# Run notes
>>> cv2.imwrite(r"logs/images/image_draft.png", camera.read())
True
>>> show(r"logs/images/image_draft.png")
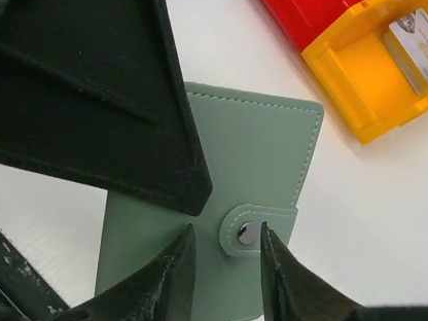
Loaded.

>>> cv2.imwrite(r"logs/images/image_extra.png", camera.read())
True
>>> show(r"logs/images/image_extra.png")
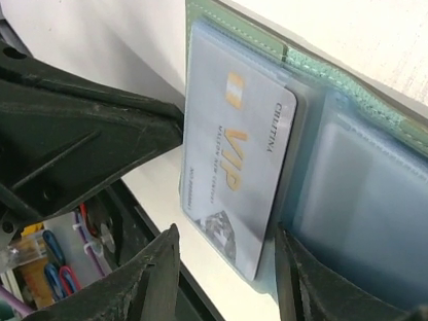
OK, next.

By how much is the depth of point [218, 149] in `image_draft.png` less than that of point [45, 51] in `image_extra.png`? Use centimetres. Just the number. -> 24.9
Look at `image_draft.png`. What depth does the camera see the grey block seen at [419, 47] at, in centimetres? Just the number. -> 45.0
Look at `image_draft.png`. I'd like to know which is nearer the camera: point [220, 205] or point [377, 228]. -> point [220, 205]
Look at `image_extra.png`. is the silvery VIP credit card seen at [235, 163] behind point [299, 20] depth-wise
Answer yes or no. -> Yes
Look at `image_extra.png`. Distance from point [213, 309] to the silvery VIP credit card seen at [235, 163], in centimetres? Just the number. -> 13.9
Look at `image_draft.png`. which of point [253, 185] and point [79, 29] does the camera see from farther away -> point [253, 185]
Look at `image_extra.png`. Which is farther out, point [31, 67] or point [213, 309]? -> point [213, 309]
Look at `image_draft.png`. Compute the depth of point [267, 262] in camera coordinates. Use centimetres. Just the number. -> 11.2
